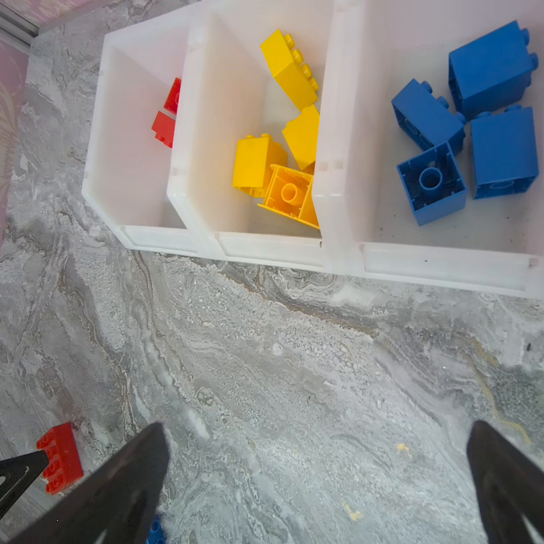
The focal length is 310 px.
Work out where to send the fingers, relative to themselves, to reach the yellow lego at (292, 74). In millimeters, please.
left: 14, then up: 104, then forward: 209
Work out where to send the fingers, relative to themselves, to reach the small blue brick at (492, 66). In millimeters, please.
right: 108, then up: 105, then forward: 151
